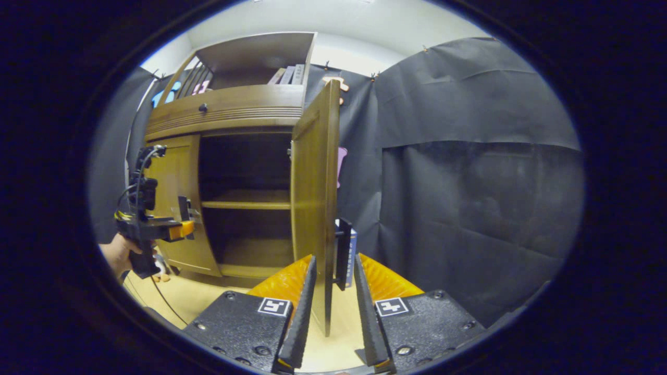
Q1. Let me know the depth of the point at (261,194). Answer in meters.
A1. I'd say 0.540 m.

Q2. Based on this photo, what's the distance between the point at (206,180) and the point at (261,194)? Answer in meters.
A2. That's roughly 0.363 m.

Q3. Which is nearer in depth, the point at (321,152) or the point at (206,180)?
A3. The point at (321,152) sits closer.

